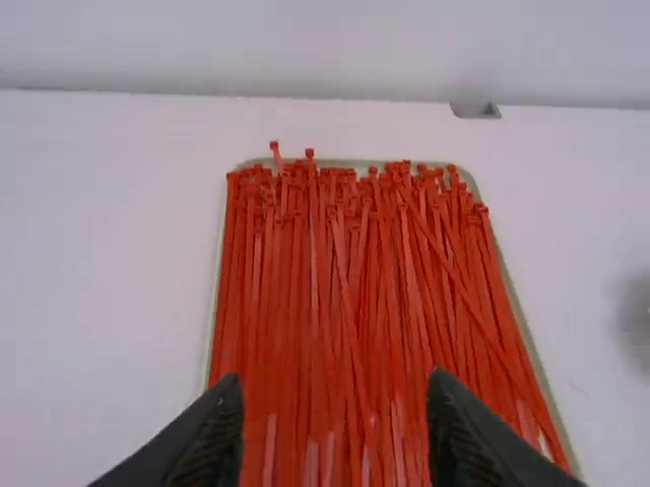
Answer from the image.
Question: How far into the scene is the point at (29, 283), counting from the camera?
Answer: 32.7 centimetres

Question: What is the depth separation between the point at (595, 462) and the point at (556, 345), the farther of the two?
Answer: 5.1 centimetres

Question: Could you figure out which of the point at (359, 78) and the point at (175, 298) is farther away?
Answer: The point at (359, 78)

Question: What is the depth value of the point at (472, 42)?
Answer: 48.8 centimetres

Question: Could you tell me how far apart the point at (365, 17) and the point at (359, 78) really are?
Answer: 7.6 centimetres

